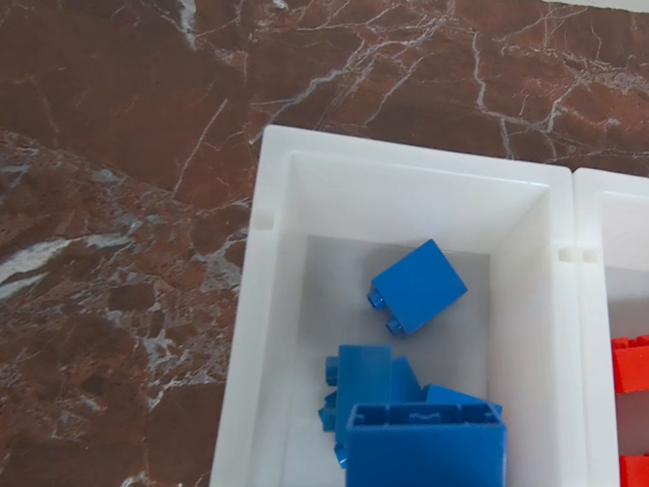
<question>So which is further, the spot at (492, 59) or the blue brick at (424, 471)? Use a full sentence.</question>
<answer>In terms of distance to the camera, between the spot at (492, 59) and the blue brick at (424, 471) the larger belongs to the spot at (492, 59).</answer>
